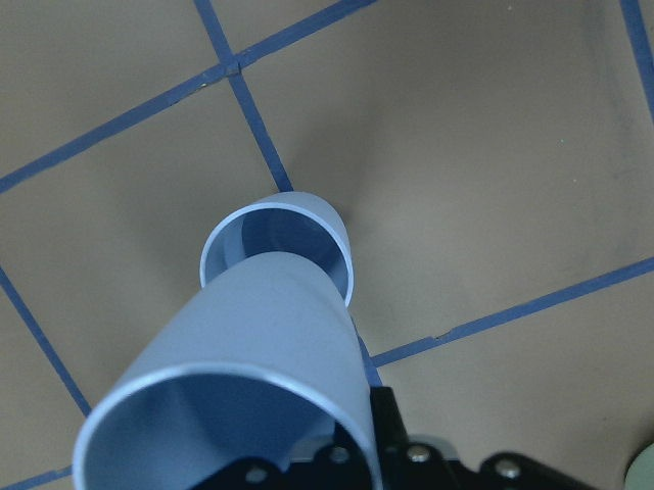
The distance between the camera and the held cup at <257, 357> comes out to 0.118 metres.
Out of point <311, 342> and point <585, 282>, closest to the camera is point <311, 342>.
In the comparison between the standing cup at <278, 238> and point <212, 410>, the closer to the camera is point <212, 410>.
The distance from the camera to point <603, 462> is 0.373 metres.
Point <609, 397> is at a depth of 0.358 metres.
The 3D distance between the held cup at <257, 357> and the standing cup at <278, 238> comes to 0.220 metres.
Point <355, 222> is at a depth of 0.338 metres.
